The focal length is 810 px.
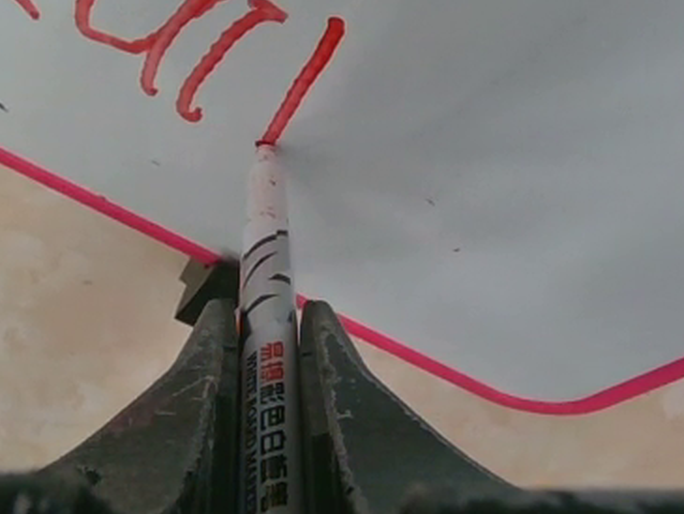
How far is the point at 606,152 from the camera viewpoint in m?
0.16

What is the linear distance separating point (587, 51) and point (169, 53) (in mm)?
85

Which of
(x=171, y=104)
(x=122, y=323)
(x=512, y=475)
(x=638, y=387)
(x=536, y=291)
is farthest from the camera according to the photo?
(x=512, y=475)

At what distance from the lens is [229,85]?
173 mm

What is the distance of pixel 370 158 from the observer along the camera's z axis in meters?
0.18

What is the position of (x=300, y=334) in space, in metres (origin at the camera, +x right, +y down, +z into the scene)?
(-0.006, 0.012, 0.123)

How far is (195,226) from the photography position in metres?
0.23

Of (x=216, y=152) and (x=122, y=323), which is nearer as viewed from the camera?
(x=216, y=152)

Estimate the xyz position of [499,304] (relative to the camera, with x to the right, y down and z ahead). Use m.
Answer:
(0.041, 0.012, 0.216)

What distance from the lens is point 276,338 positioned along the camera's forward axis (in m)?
0.12

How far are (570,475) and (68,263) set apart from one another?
197 mm

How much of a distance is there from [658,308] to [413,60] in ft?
0.30

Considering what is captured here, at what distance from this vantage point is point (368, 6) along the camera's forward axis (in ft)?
0.47

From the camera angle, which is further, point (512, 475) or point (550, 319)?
point (512, 475)

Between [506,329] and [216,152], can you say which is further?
[506,329]

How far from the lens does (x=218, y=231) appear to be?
22.5 centimetres

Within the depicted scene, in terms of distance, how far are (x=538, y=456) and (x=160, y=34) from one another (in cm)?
21.4

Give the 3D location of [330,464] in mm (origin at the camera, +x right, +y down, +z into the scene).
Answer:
(-1, 20, 79)

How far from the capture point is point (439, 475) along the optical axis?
7.5 centimetres

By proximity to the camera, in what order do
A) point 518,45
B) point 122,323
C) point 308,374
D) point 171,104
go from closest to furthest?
point 308,374
point 518,45
point 171,104
point 122,323

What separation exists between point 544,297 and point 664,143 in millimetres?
65

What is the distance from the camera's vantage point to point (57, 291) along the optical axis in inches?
10.50

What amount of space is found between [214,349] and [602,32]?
0.08 m
